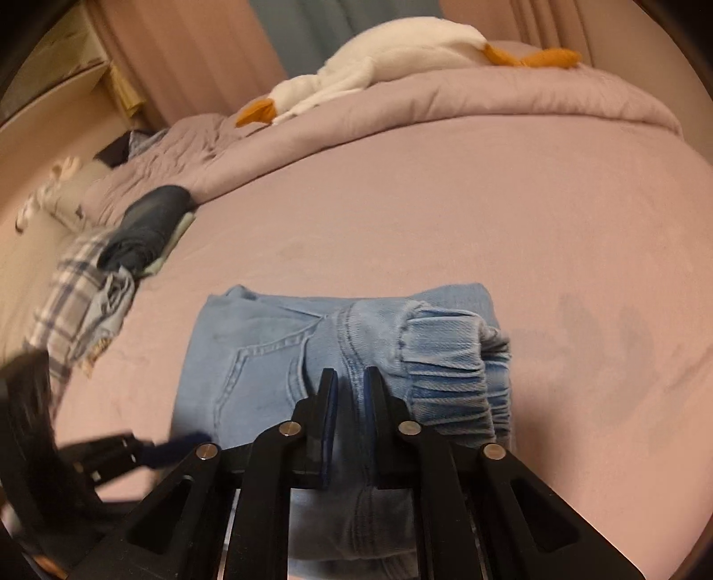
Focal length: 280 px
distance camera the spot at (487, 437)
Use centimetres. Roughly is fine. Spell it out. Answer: nine centimetres
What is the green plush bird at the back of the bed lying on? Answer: The plush bird is white, not green; it's lying on pink bedding.
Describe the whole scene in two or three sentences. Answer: A black gripper is positioned over a folded piece of light blue denim with an elasticated waist, lying on a pink bed. A white plush bird with an orange beak and feet lies on the bunched-up pink bedding at the back, in front of curtains. More folded clothes and some pillows are along the left side.
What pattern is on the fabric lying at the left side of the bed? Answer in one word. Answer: Plaid
